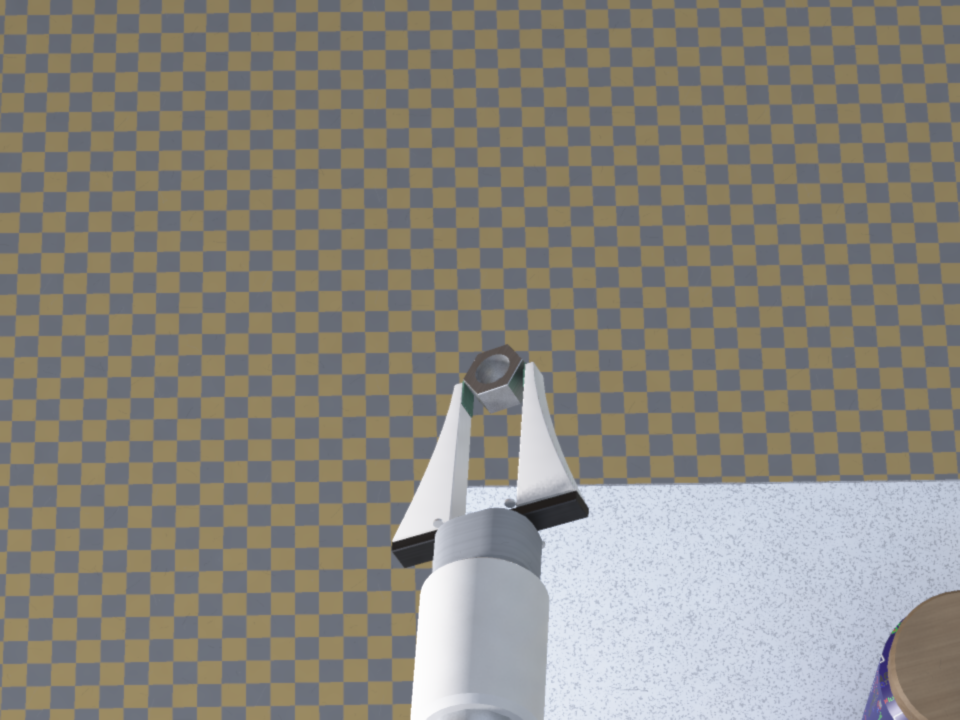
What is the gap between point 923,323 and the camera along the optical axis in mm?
2812

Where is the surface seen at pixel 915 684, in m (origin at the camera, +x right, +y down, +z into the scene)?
(0.209, 0.156, 1.776)

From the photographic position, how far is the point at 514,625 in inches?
60.05

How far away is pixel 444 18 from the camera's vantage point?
292.3cm

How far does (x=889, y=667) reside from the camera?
178.7 cm

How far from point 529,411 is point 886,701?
284 mm

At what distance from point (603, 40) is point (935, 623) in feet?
3.921

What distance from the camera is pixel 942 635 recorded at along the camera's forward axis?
1.787 meters

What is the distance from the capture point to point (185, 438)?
2.762 meters

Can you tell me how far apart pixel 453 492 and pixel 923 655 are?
0.975 ft

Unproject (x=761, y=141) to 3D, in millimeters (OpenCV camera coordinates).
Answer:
(219, -170, 2879)

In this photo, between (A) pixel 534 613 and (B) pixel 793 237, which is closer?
(A) pixel 534 613

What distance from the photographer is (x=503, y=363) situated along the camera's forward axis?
1.657 meters

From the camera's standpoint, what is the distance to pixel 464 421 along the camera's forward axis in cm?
164.3

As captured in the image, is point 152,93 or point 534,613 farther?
point 152,93

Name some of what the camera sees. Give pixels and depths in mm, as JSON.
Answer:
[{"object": "nut", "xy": [492, 370], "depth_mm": 1660}]

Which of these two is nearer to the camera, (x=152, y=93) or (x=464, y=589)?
(x=464, y=589)

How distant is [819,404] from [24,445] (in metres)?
0.596
